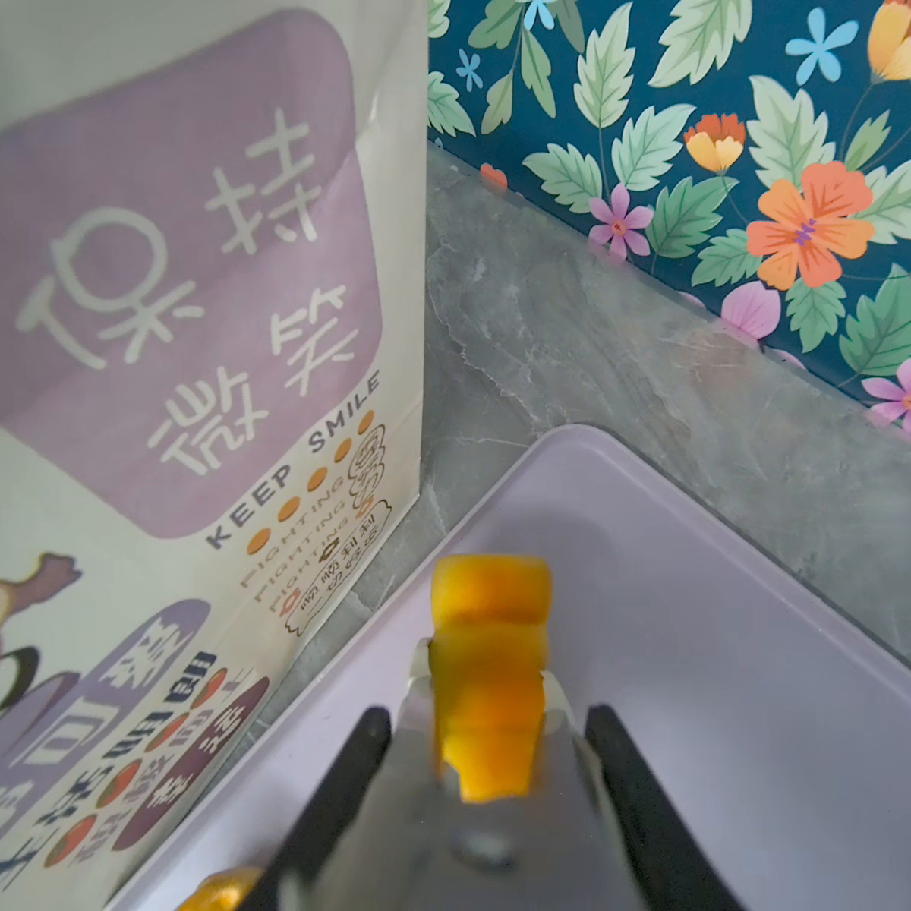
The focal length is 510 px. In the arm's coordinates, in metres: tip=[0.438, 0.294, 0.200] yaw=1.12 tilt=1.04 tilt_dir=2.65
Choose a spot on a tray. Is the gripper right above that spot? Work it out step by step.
Tray: pixel (812, 757)
Going straight down, the gripper lands at: (450, 775)
Error right in the image ≈ 0.181 m
Error up in the image ≈ 0.010 m
Image right, in the arm's axes = (cos(yaw), sin(yaw)) = (cos(1.12), sin(1.12)) = (0.436, 0.900)
Image up, in the arm's axes = (-sin(yaw), cos(yaw)) = (-0.900, 0.436)
Move = error right × image right + error up × image up = 0.181 × (0.436, 0.900) + 0.010 × (-0.900, 0.436) = (0.070, 0.167) m
Goal = tip + move = (0.438, 0.294) + (0.070, 0.167) = (0.508, 0.461) m
Length of the move = √(0.070² + 0.167²) = 0.181 m
Lined up (within 0.02 m)? 0.181 ≥ 0.02, so no
